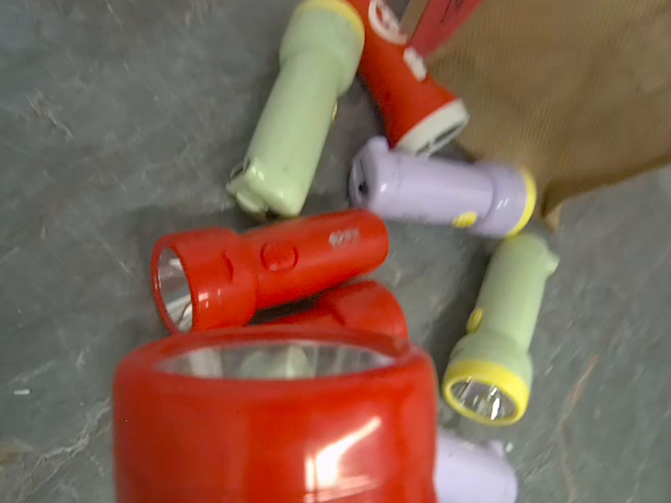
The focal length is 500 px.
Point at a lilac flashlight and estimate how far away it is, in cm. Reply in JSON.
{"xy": [481, 196], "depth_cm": 30.9}
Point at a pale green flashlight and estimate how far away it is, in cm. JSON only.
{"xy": [491, 369], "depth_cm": 27.2}
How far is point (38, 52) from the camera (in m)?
0.233
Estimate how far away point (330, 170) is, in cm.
30.3
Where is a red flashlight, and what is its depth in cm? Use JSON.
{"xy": [223, 273], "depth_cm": 20.3}
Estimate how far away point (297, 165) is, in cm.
24.8
